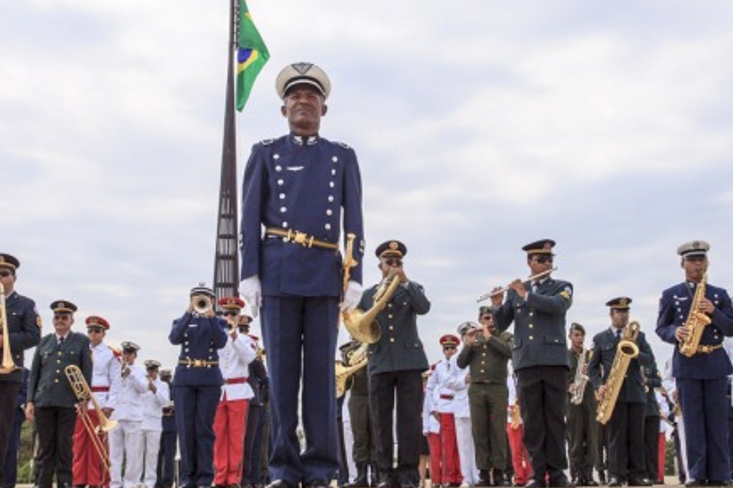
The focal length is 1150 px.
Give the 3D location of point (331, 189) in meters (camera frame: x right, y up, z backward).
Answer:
(-0.23, 0.35, -7.44)

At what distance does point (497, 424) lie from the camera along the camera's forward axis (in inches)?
592

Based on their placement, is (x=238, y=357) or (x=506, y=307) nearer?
(x=506, y=307)

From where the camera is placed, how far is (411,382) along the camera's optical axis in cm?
1181

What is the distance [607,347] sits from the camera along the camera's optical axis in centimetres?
1452

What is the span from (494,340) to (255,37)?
30440 millimetres

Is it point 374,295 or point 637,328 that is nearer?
point 374,295

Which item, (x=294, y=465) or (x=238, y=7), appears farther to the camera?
(x=238, y=7)

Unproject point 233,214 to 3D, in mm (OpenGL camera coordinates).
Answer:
(-6639, 1474, -57540)

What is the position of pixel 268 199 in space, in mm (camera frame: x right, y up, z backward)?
(-637, 292, -7513)

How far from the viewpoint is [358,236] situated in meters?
7.55

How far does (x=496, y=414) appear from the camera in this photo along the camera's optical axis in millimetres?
14952

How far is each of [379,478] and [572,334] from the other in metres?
5.80

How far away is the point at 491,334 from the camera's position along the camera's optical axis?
1480cm

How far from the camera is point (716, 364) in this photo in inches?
417

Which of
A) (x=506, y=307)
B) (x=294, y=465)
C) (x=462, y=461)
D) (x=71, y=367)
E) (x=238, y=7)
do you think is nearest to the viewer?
(x=294, y=465)

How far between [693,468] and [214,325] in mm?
5325

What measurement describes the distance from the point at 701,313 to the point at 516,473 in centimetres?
863

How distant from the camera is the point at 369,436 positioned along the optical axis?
1462cm

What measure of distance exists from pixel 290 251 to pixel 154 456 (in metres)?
12.0

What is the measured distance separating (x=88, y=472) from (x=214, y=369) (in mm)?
6063

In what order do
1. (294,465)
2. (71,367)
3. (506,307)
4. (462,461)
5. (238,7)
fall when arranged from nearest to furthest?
(294,465) < (506,307) < (71,367) < (462,461) < (238,7)

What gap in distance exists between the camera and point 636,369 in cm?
1417
